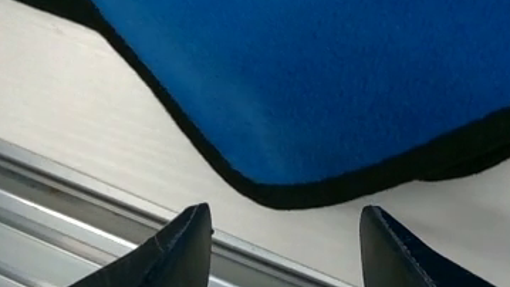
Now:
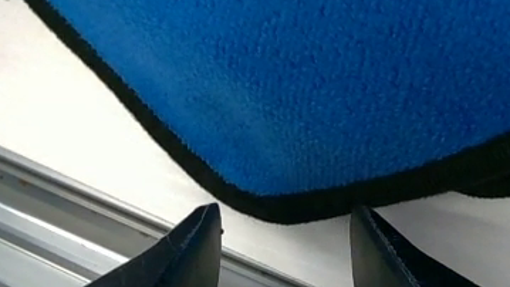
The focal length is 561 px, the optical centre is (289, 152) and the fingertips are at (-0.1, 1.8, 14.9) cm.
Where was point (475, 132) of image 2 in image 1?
[421, 133]
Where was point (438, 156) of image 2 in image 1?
[393, 153]
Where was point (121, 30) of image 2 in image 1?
[160, 41]
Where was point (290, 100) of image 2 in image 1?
[285, 101]
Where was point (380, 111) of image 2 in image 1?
[351, 112]
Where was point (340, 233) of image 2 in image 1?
[324, 218]
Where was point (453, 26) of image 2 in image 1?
[408, 50]
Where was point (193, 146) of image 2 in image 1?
[210, 136]
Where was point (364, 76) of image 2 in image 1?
[342, 84]
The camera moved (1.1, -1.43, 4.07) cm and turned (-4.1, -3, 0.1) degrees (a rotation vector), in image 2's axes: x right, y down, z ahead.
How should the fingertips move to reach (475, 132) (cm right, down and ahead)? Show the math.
Match in image 1: (421, 133)
Lens distortion: small
Corrected for the turn = (421, 133) rotated by (4.1, 3, -0.1) degrees = (453, 92)
Parallax in y = 92 - 132 = -40 px
Pixels from centre = 92 - 152 = -60 px
Depth = (focal length * move down - pixels from centre * move ahead) / parallax = (561 * (-1.43) - (-60) * 4.07) / (-40) = (-802.23 - (-244.2)) / (-40) = -558.03 / (-40) = 14.0 cm
Right of the camera = (x - centre x) * depth / focal length = (475 - 289) * 14.0 / 561 = 4.6 cm
Down from the camera = (y - centre y) * depth / focal length = (132 - 152) * 14.0 / 561 = -0.5 cm
From the fingertips = (right, down, depth) - fingertips = (4.6, -0.5, 14.0) - (-0.1, 1.8, 14.9) = (4.7, -2.3, -0.9) cm
Between the fingers? no
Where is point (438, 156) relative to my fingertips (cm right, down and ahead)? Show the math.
Match in image 1: (393, 153)
Lens distortion: small
Corrected for the turn = (393, 153) rotated by (4.1, 3, -0.1) degrees = (424, 112)
Parallax in y = 112 - 156 = -44 px
Pixels from centre = 112 - 152 = -40 px
Depth = (focal length * move down - pixels from centre * move ahead) / parallax = (561 * (-1.43) - (-40) * 4.07) / (-44) = (-802.23 - (-162.8)) / (-44) = -639.43 / (-44) = 14.5 cm
Right of the camera = (x - centre x) * depth / focal length = (438 - 289) * 14.5 / 561 = 3.9 cm
Down from the camera = (y - centre y) * depth / focal length = (156 - 152) * 14.5 / 561 = 0.1 cm
From the fingertips = (right, down, depth) - fingertips = (3.9, 0.1, 14.5) - (-0.1, 1.8, 14.9) = (4.0, -1.7, -0.4) cm
Between the fingers? maybe
